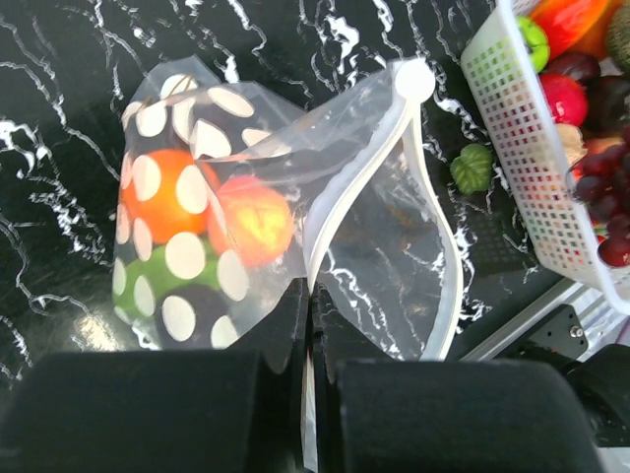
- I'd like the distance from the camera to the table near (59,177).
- Roughly 0.317 m from the viewpoint.
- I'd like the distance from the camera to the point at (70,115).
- Roughly 0.318 m from the viewpoint.
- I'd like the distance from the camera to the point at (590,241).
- Roughly 0.356 m from the viewpoint.
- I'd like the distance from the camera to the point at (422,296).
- Roughly 0.425 m from the viewpoint.
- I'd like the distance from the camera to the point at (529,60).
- Roughly 0.327 m from the viewpoint.
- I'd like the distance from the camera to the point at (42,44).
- Roughly 0.312 m from the viewpoint.
